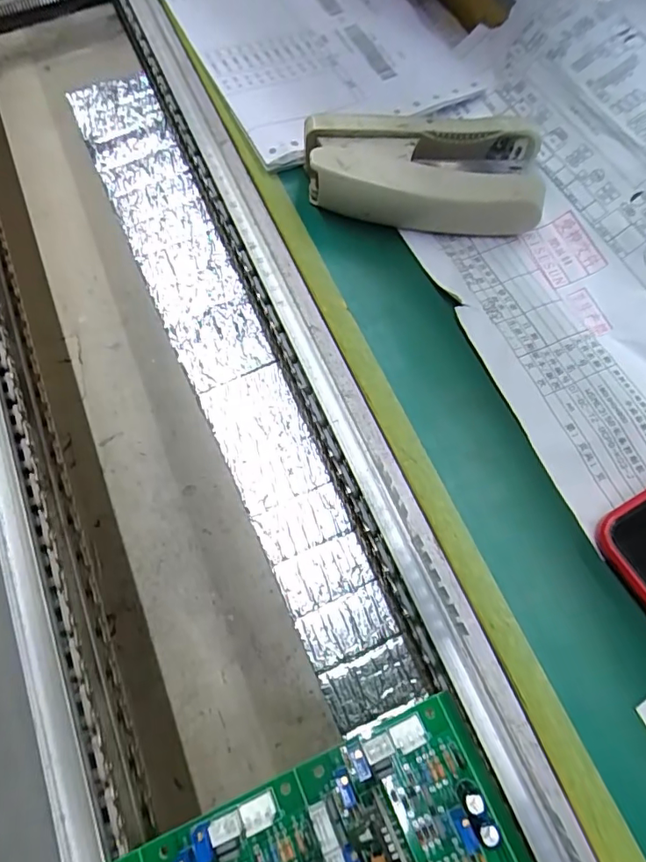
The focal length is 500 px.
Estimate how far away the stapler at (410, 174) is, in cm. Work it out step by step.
Opposite edges: (307, 177), (544, 182)
Actual size ≈ 11.8 cm
Size in the image = √((544 - 307)² + (182 - 177)²) = 237 px
Distance from the camera = focal length · actual size / size in the image = 500 · 11.8 / 237 = 24.9 cm
